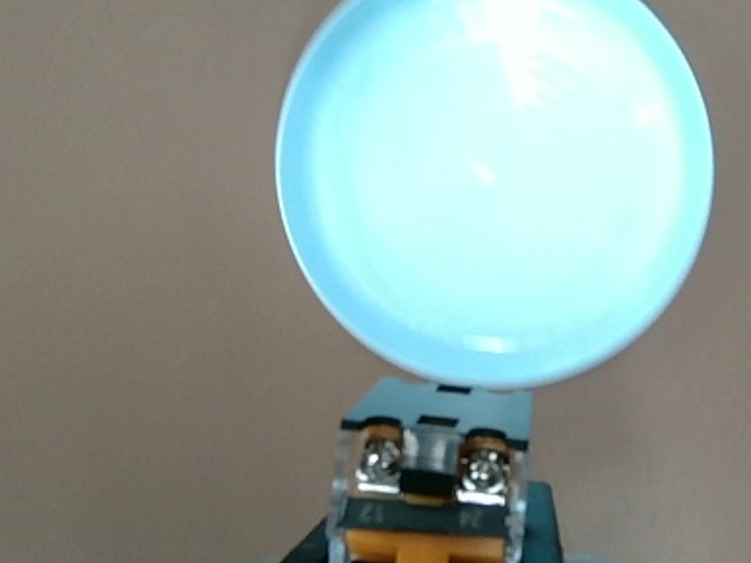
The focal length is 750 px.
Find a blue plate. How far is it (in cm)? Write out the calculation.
Pixel: (493, 134)
Endpoints: (276, 165), (711, 165)
Span in the image = 711 - 276 = 435 px
Real span ≈ 18.5 cm
Depth = focal length * real span / span in the image = 750 * 18.5 / 435 = 31.9 cm
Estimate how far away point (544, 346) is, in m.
0.340
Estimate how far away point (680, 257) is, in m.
0.325
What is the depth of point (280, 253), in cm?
34.5
